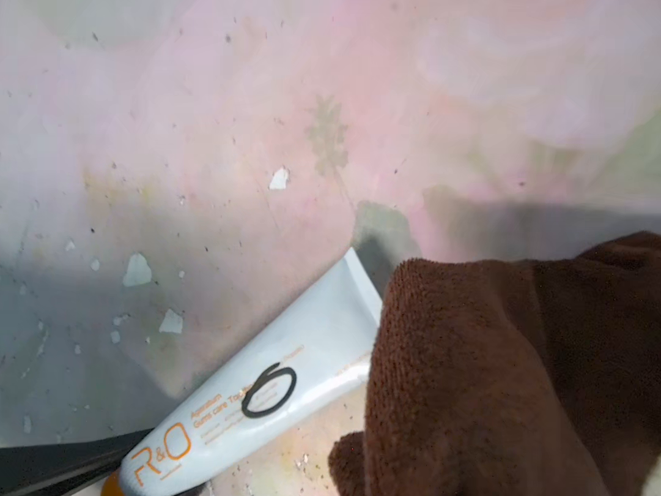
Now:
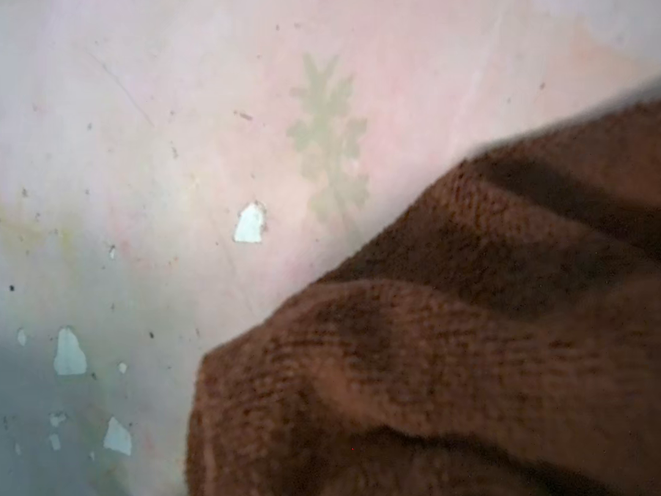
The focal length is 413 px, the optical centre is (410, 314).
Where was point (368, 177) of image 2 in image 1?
[348, 153]
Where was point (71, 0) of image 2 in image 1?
[168, 54]
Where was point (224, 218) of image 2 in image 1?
[263, 176]
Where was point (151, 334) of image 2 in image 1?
[205, 249]
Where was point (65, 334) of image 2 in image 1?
[135, 257]
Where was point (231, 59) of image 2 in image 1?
[273, 92]
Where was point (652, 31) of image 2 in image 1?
[471, 91]
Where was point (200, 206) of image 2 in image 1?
[247, 171]
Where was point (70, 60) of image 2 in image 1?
[163, 87]
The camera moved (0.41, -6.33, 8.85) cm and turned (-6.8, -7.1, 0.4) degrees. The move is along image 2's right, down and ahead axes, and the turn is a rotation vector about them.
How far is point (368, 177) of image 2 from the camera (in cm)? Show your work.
In image 1: (348, 153)
Lens distortion: small, but non-square pixels can throw off triangulation
Depth: about 9.9 cm
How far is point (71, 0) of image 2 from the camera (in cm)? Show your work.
In image 1: (168, 54)
Lens distortion: small, but non-square pixels can throw off triangulation
Depth: about 13.1 cm
